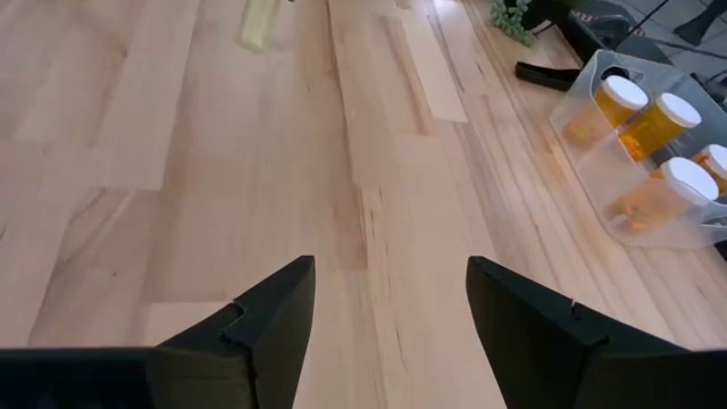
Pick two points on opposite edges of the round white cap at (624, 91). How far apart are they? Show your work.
Physical size ~ 4.5 cm
Edge pixels: (606, 78), (644, 106)
Apparent size = sqrt((644 - 606)**2 + (106 - 78)**2) = 47 px
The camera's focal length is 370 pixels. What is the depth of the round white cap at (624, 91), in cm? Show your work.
Distance = focal length * physical size / apparent size = 370 * 4.5 / 47 = 35.4 cm
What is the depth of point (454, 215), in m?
0.307
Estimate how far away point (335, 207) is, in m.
0.278
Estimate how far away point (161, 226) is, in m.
0.233
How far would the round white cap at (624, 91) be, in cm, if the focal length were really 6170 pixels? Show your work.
Distance = focal length * physical size / apparent size = 6170 * 4.5 / 47 = 590.7 cm
